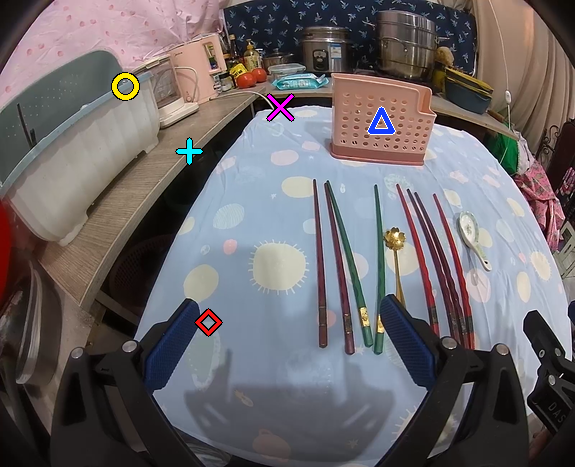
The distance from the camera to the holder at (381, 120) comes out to 0.303 m.
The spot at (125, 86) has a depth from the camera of 0.258 m.
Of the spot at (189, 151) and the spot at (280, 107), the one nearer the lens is the spot at (189, 151).
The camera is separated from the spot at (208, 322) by 0.207 m.
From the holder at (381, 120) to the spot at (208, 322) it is 0.374 m.
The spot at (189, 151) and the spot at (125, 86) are 0.203 m apart.
